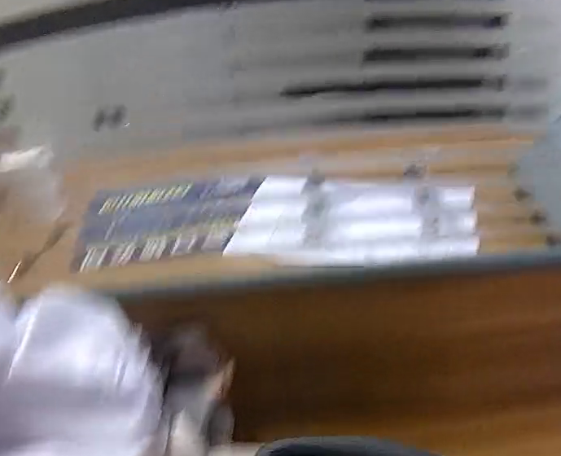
Compare the depth of point (512, 360) and point (211, 51); which is closer to the camera? Tell me briefly.
Answer: Checking point (512, 360) against point (211, 51), the one with less depth is point (211, 51).
What's the depth of point (85, 211) in this frame? Tell me briefly.
Answer: The range from the camera to point (85, 211) is 41.8 centimeters.
Check whether the distance from the camera to point (350, 139) is below 20 centimeters. (Y/N)
Answer: N
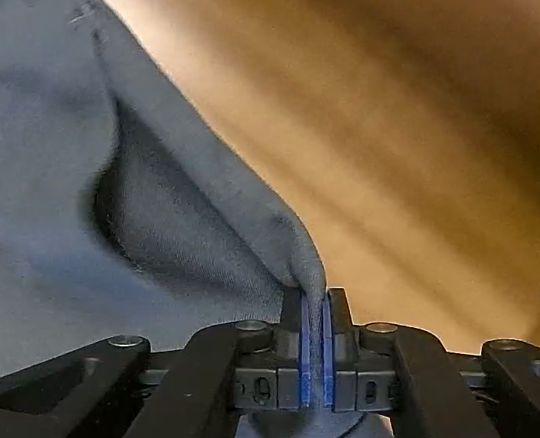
What's the depth of point (414, 50) in this frame? Tell me briefly.
Answer: The range from the camera to point (414, 50) is 28.2 centimeters.
Check whether the distance from the camera to point (278, 132) is below 40 centimeters. (Y/N)
Answer: Y
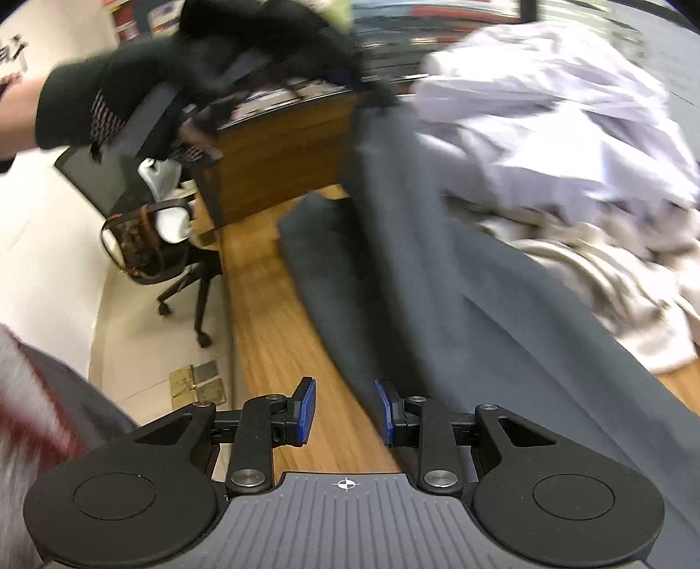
What's the depth of point (576, 231) in this frame? Tell me briefly.
Answer: The range from the camera to point (576, 231) is 26.0 centimeters.
Check whether the distance from the camera to point (548, 205) is below 44 centimeters. (Y/N)
Answer: Y
